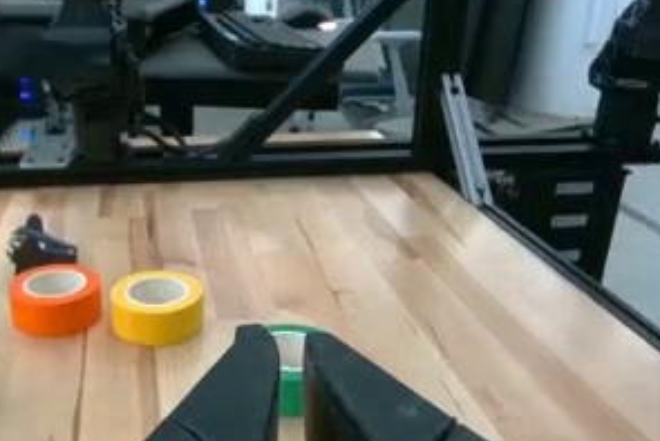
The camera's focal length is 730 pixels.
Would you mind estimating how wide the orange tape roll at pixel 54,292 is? 5.9 cm
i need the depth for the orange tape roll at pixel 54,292 50.2 cm
